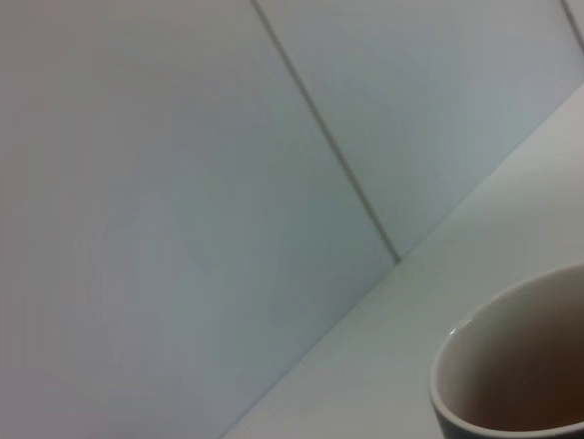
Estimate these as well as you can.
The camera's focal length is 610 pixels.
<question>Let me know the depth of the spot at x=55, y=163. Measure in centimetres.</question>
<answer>~43.1 cm.</answer>
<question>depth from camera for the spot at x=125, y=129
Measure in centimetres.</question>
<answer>~45.2 cm.</answer>
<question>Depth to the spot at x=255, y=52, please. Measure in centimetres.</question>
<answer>~50.8 cm.</answer>
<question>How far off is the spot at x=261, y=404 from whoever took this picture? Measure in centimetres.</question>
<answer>~47.9 cm.</answer>
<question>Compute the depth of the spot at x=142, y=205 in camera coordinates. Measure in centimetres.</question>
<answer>~45.6 cm.</answer>
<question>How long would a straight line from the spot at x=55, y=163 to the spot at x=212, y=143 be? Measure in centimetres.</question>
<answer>~11.6 cm.</answer>
